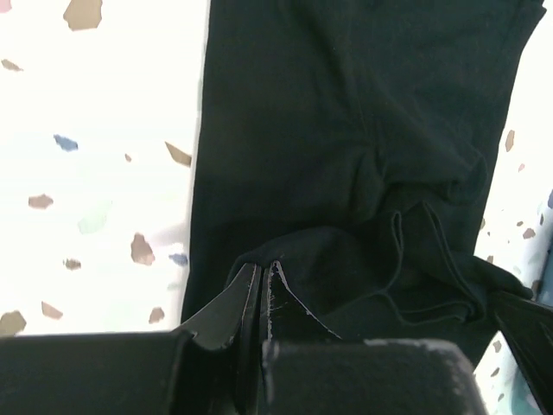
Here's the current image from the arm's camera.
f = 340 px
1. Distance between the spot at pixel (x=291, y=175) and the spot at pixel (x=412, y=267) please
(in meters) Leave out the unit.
0.12
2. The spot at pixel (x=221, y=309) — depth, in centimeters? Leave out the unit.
9
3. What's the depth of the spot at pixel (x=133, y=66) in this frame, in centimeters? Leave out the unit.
17
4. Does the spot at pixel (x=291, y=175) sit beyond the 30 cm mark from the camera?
No
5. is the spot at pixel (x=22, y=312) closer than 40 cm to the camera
Yes
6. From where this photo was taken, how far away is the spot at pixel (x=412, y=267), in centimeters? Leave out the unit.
25
